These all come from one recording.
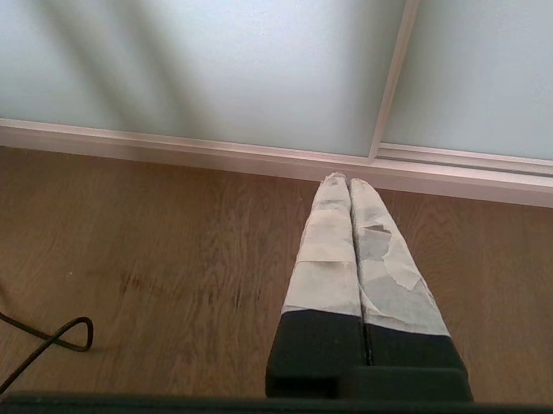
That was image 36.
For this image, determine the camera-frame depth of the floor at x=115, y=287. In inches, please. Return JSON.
{"value_in": 28.4}
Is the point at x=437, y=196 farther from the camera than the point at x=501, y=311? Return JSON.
{"value": true}
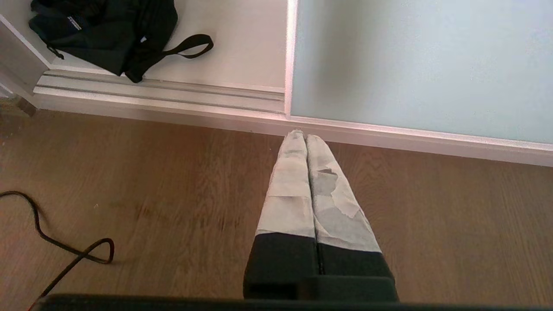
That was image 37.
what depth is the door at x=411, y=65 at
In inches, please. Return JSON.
{"value_in": 20.4}
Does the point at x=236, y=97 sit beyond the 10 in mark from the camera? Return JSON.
{"value": true}
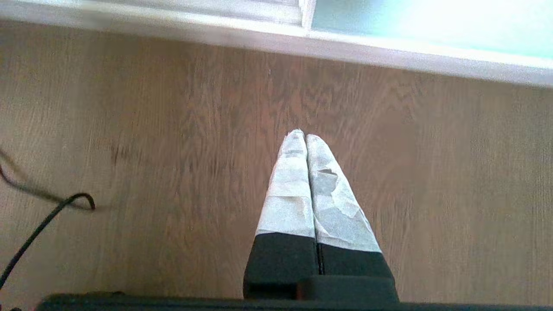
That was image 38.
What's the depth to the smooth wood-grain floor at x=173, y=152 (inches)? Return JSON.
{"value_in": 23.2}
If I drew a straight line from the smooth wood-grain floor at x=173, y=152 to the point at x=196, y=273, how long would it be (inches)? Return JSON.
{"value_in": 10.2}
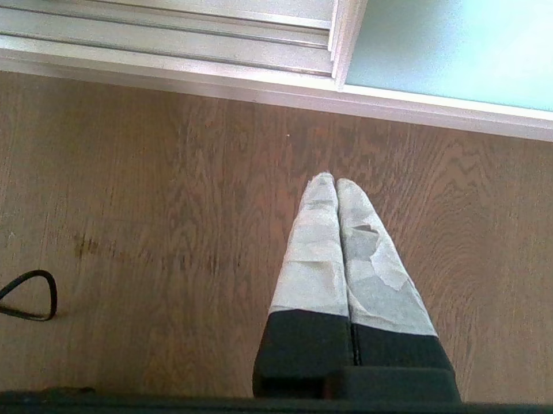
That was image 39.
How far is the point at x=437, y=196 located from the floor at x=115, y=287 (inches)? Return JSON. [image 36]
{"value_in": 26.0}
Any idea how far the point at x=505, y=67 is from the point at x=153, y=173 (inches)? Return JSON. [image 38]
{"value_in": 29.0}
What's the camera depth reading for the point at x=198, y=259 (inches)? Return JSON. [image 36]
{"value_in": 28.8}
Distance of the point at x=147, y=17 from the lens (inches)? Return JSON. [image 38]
{"value_in": 21.2}
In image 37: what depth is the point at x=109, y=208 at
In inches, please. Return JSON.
{"value_in": 27.3}
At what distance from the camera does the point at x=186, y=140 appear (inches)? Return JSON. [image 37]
{"value_in": 30.7}
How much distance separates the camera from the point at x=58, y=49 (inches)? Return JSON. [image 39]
{"value_in": 21.7}
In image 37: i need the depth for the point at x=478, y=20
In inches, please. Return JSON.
{"value_in": 16.9}
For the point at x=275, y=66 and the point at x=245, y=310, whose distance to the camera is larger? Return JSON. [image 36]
{"value": "point at x=245, y=310"}
